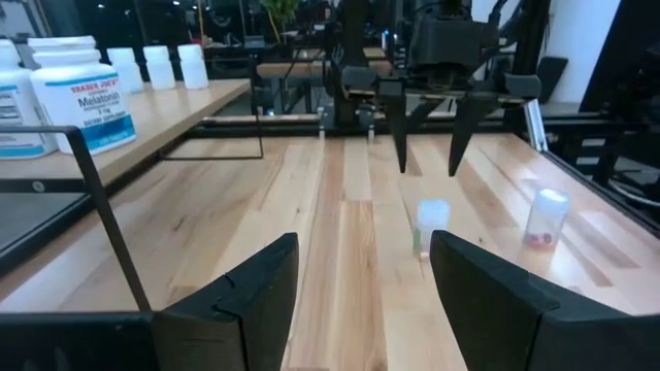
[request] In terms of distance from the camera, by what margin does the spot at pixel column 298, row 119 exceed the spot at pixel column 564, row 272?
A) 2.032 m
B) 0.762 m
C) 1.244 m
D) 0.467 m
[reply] D
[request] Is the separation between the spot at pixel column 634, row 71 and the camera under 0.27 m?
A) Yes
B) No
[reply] B
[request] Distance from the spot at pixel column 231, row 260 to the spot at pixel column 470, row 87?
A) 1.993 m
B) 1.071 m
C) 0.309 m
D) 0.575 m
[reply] C
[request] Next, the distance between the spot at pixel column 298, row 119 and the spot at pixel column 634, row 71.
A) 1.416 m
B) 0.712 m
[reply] B
